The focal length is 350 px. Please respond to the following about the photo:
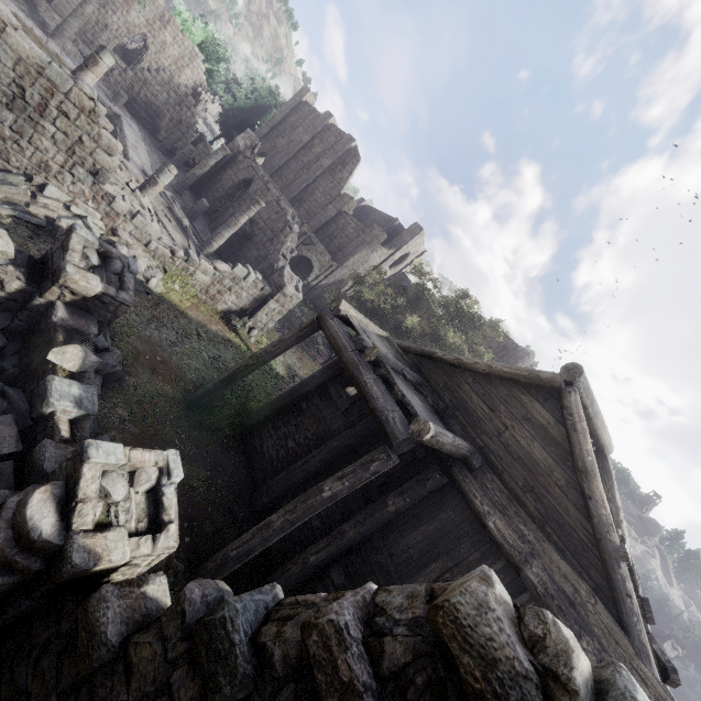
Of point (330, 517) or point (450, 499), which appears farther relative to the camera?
point (330, 517)

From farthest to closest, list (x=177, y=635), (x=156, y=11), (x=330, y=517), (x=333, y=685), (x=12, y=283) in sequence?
(x=156, y=11) > (x=330, y=517) > (x=12, y=283) > (x=177, y=635) > (x=333, y=685)

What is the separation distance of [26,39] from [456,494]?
15.1 m

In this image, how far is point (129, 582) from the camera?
3875 mm

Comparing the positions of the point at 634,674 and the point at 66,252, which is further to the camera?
the point at 66,252

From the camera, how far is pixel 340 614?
2.68 metres

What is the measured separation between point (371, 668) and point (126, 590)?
2872mm

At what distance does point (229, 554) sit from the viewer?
676cm

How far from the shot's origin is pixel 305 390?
36.7 feet

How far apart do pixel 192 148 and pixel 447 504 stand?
25.5 meters

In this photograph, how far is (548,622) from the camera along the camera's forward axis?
2.45 metres

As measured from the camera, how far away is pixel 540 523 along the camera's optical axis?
6834mm

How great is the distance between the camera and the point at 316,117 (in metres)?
37.9

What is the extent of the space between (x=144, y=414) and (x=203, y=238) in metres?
13.2

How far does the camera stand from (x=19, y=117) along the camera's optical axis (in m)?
9.30

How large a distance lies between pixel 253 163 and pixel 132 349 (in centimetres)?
1858

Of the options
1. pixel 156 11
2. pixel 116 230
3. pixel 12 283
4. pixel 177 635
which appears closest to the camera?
pixel 177 635

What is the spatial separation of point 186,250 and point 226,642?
555 inches

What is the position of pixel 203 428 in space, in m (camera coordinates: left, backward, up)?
(4.22, -10.05, -2.23)

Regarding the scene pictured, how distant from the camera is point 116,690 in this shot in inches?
130

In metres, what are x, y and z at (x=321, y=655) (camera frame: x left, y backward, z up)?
(0.21, -2.63, -2.28)

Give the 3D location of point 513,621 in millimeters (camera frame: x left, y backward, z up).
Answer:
(-1160, -2509, -1929)

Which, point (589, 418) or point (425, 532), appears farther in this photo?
point (589, 418)
